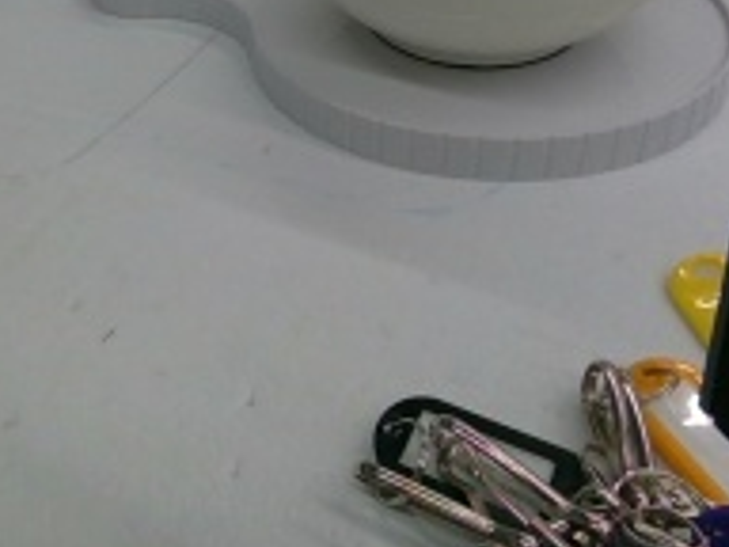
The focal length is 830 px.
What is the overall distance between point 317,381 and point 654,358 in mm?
77

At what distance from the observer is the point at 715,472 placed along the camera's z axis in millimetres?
183

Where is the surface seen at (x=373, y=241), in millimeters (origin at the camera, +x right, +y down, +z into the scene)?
(2, -9, 236)

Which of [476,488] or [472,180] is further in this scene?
[472,180]

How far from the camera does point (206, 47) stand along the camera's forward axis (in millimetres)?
313

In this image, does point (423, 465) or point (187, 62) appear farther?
point (187, 62)

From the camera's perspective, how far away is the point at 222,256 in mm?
229

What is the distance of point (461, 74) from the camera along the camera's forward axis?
27.5 cm

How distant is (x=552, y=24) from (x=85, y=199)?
148mm

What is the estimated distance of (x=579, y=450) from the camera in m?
0.189

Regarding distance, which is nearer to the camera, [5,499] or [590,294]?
[5,499]

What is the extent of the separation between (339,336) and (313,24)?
0.138 meters

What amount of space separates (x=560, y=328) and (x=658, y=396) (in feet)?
0.096

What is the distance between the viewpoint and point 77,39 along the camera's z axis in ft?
1.045

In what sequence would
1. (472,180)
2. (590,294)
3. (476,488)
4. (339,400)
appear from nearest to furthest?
(476,488) < (339,400) < (590,294) < (472,180)

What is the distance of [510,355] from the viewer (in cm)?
20.8

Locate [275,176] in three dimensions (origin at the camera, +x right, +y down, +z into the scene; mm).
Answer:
(-28, -30, 255)

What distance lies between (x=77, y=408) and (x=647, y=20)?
0.233 meters

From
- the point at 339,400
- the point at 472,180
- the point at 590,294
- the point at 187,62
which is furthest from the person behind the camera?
the point at 187,62

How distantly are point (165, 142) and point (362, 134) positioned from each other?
66 mm

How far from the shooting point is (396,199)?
0.250 metres

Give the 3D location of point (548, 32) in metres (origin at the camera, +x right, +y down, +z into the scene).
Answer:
(0.053, -0.071, 0.249)

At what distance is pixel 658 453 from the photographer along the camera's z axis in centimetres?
18.4
